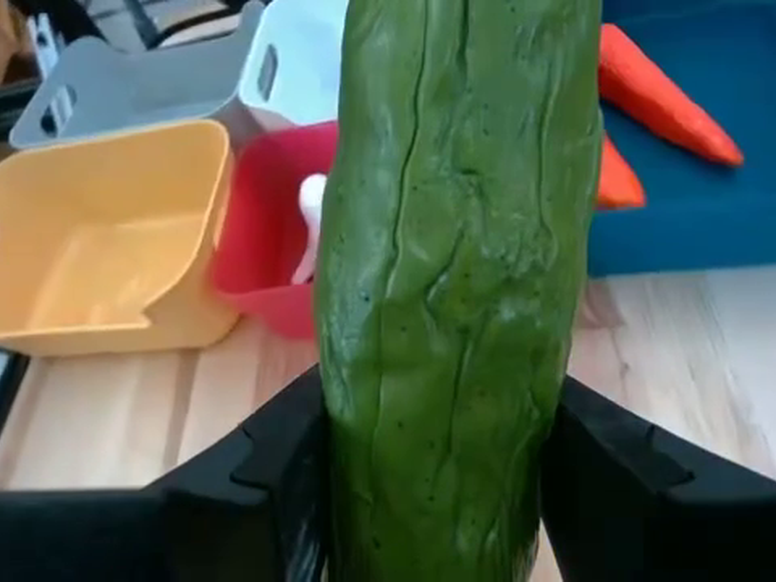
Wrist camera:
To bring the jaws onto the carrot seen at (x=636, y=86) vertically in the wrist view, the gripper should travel 0.062 m up.
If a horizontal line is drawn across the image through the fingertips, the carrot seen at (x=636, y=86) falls above it.
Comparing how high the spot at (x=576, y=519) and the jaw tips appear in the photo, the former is lower.
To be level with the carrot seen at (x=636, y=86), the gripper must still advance 0.275 m.
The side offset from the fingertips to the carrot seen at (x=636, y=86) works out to 0.158 m right.
